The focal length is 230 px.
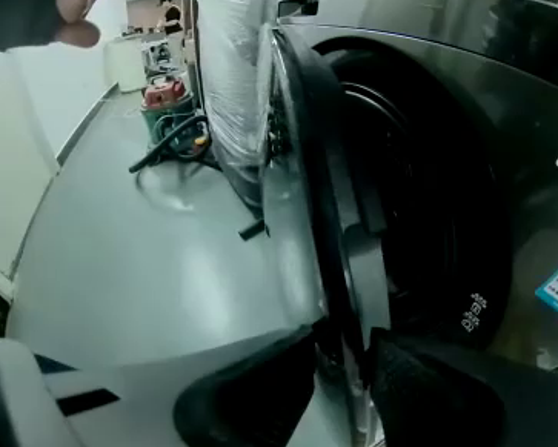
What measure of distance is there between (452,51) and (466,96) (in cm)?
3.2

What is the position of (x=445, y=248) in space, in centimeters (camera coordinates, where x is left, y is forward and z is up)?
(-14.7, 17.3, -2.4)

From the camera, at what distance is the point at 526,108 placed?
0.073 meters

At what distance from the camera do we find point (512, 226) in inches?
4.00

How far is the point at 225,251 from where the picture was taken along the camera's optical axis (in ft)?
3.066

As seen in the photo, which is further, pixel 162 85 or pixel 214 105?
pixel 162 85

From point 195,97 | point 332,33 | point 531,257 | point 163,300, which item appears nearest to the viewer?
point 531,257

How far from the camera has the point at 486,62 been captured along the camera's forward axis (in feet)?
0.276

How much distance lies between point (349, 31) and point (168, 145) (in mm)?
1165

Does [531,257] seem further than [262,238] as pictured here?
No

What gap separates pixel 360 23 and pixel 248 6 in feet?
2.031

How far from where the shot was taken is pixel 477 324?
0.503 feet

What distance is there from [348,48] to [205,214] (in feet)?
3.252

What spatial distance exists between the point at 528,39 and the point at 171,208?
4.166ft

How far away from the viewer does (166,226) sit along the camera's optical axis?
1.063 metres

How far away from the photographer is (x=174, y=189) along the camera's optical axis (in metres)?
1.238

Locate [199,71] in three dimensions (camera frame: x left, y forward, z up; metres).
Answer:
(0.564, 1.378, 0.968)

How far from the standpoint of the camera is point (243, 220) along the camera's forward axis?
3.394 feet

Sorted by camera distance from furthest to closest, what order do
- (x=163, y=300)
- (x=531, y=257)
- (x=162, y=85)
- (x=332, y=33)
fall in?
(x=162, y=85)
(x=163, y=300)
(x=332, y=33)
(x=531, y=257)

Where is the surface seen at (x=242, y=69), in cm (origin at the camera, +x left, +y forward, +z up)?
(13.6, 66.7, 47.7)

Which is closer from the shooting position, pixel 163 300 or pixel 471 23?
pixel 471 23

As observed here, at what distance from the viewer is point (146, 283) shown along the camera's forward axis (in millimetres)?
877

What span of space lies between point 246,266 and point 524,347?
0.829 meters
